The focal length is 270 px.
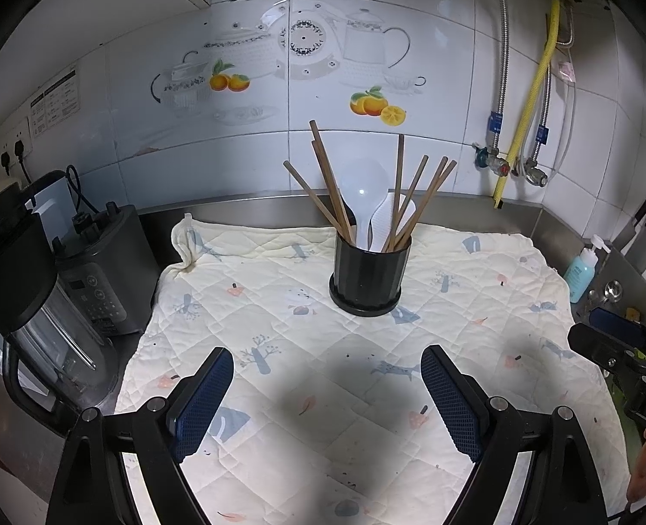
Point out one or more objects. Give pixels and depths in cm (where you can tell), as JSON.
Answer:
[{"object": "dark appliance", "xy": [110, 269], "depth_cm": 27.0}, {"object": "quilted cloth", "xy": [476, 303], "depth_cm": 39.4}, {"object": "black utensil holder", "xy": [370, 275], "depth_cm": 33.7}, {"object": "blender", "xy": [32, 303]}]

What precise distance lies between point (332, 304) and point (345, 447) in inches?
8.33

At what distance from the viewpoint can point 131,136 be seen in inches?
13.39

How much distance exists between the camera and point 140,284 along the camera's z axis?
34.5 cm

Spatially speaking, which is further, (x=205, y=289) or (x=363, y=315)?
(x=205, y=289)

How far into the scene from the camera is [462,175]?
1.561 ft

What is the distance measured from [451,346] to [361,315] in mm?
140

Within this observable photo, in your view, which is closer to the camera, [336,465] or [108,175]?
[336,465]

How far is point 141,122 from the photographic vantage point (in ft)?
1.086

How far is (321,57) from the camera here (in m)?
0.324

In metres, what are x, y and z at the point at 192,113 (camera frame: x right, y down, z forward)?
(-0.213, -0.247, 0.347)

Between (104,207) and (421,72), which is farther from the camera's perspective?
(104,207)

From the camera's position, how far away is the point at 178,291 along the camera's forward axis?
40.2 centimetres

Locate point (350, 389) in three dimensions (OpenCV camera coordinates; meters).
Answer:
(0.032, 0.148, 0.285)

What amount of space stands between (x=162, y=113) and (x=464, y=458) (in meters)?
0.645

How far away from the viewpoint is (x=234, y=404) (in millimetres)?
261

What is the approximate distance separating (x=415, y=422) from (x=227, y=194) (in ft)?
1.498

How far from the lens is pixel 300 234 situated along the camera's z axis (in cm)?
47.6
